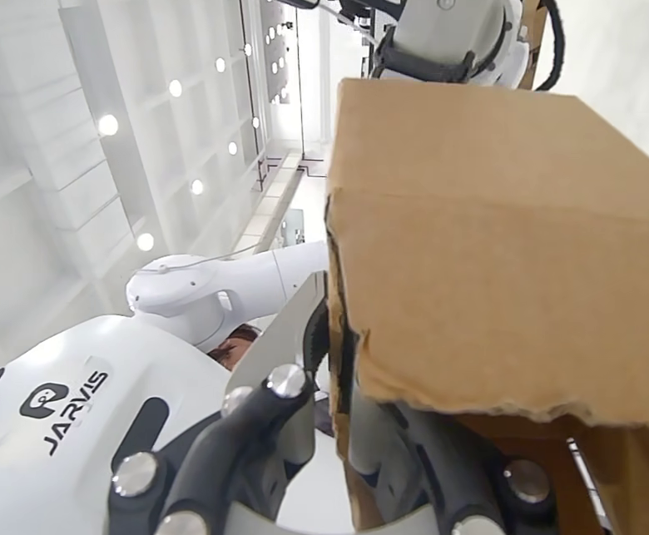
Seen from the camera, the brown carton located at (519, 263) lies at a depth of seven centimetres.
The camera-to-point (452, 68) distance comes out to nineteen centimetres.
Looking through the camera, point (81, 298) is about four hundred seventy-two centimetres away.
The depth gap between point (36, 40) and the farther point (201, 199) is two hundred sixty-one centimetres.
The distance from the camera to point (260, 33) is seven hundred nineteen centimetres.
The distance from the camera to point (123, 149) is five hundred thirty-seven centimetres.
